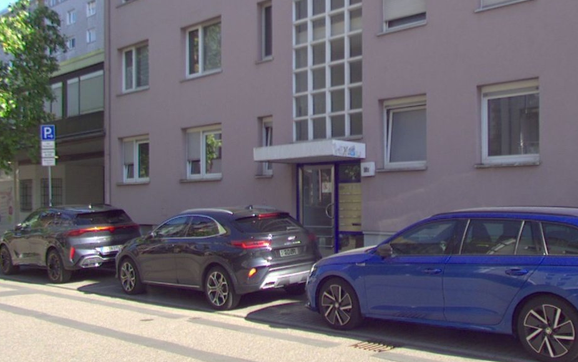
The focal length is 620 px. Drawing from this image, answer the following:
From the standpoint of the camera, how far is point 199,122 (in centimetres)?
1700

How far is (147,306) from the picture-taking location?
408 inches

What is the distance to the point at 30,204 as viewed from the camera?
2906 centimetres

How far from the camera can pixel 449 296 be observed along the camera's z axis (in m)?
6.54

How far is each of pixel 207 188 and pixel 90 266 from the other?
4564 millimetres

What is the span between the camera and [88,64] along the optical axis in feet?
83.3

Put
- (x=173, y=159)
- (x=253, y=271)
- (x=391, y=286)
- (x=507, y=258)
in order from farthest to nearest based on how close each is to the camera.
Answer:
(x=173, y=159) → (x=253, y=271) → (x=391, y=286) → (x=507, y=258)

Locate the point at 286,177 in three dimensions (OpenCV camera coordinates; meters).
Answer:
(-0.04, -0.08, 14.57)

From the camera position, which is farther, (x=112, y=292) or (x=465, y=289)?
(x=112, y=292)

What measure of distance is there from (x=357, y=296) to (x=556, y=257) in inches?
96.7

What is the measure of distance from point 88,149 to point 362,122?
1317 cm

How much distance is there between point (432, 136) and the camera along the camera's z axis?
11824 millimetres

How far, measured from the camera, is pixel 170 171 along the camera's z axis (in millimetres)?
17942

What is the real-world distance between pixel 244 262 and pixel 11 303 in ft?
14.6

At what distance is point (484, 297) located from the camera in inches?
248

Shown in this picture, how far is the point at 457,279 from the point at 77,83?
903 inches

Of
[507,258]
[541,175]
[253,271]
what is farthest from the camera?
[541,175]

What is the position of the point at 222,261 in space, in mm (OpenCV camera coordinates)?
(-967, 1145, 9209)

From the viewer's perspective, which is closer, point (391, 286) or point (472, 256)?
point (472, 256)

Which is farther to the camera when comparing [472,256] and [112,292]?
[112,292]

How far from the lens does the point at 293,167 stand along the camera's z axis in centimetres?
1452

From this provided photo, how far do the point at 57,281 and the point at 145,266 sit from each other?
3.20 m

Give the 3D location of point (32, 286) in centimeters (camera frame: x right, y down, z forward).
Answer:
(-546, 218, 1353)
